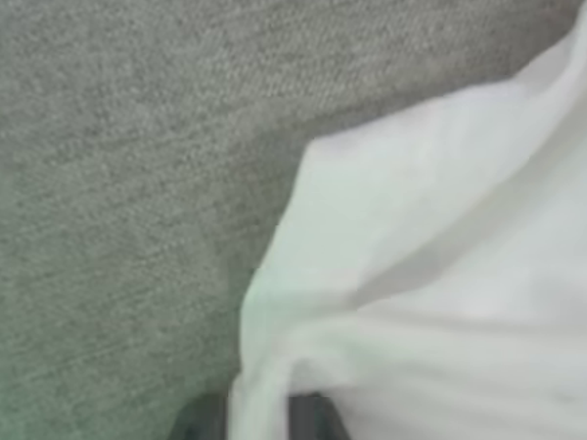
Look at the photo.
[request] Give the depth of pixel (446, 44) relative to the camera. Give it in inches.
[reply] 4.7 inches
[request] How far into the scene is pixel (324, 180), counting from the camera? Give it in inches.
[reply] 3.8 inches
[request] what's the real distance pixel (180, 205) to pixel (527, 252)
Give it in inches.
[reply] 2.0 inches
